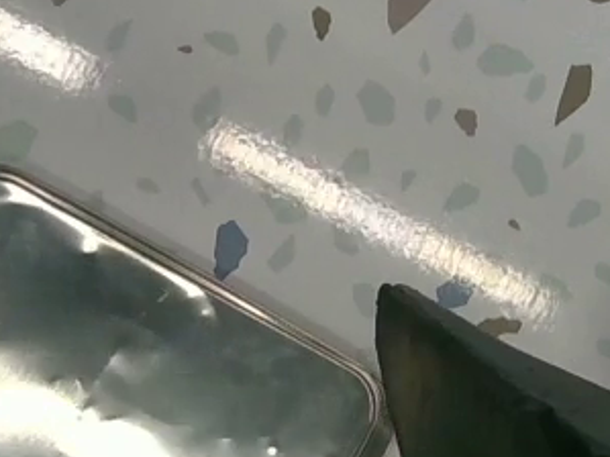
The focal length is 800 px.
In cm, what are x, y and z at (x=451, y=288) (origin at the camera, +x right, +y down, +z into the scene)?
(5.5, 2.2, 31.7)

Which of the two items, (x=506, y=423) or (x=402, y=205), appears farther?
(x=402, y=205)

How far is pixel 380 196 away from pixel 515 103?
0.213ft

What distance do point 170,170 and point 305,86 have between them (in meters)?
0.059

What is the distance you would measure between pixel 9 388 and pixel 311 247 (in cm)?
12.1

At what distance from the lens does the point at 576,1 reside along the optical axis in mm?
323

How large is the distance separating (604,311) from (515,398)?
25.4cm

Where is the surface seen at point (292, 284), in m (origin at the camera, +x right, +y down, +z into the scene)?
(-0.005, 0.020, 0.302)

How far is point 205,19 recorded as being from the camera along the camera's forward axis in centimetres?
28.8

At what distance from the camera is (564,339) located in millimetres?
330

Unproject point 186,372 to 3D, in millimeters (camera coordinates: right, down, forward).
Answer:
(-44, 52, 293)

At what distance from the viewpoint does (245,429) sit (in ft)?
0.984

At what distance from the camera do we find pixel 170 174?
288 mm

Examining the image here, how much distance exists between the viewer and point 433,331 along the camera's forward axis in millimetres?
122

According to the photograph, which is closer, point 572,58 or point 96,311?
point 96,311

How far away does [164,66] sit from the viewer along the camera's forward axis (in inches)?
11.22

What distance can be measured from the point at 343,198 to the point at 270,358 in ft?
0.214

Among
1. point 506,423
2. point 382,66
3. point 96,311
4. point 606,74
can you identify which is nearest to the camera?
point 506,423

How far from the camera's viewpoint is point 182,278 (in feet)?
0.953

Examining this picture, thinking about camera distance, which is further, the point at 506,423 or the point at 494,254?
the point at 494,254

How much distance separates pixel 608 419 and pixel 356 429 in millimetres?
226

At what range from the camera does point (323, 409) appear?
306 mm

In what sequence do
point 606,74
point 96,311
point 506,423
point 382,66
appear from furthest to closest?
point 606,74
point 382,66
point 96,311
point 506,423
